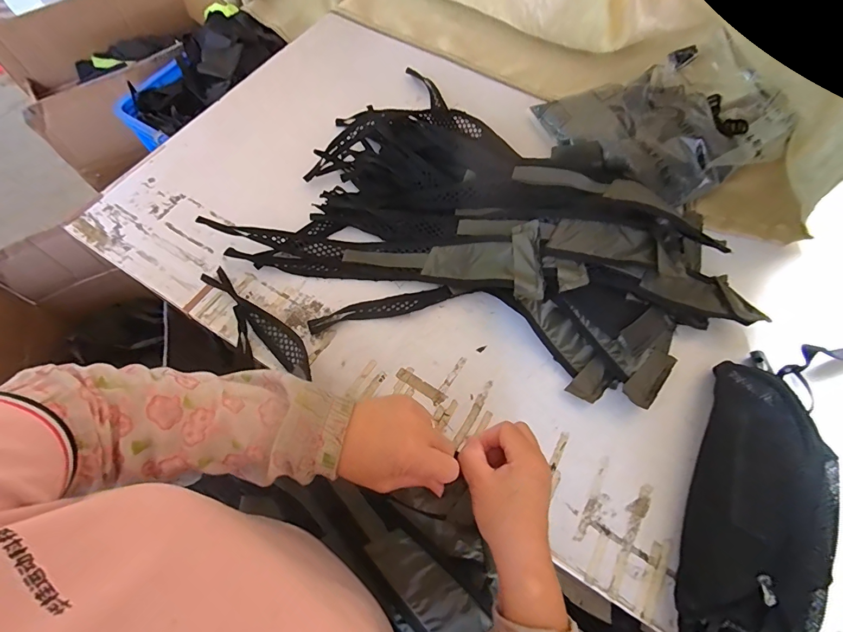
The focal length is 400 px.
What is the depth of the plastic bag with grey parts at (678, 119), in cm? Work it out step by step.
Edges: (556, 142), (749, 64)
Physical size ≈ 33.4 cm
Apparent size = √((749 - 556)² + (142 - 64)²) = 208 px
Distance = focal length × physical size / apparent size = 400 × 33.4 / 208 = 64.2 cm
